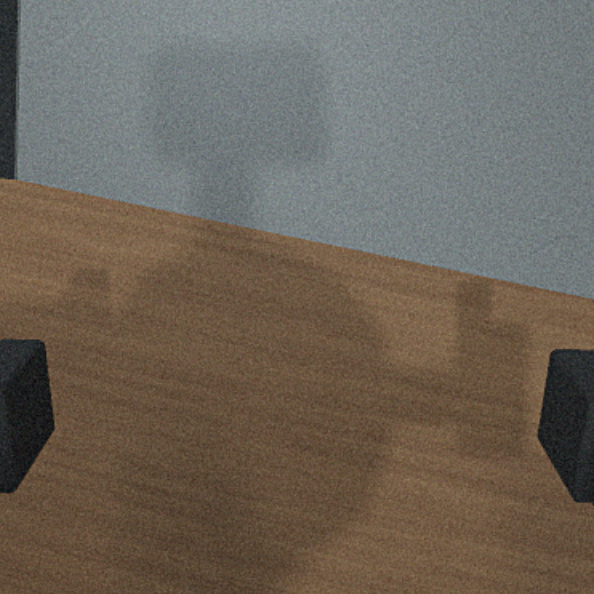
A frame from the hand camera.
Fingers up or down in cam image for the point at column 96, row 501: Down.
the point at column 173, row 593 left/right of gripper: Left.
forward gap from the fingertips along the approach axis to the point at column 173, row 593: 4.4 centimeters.
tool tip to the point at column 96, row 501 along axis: 5.5 centimeters.
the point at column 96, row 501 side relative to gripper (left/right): Left.
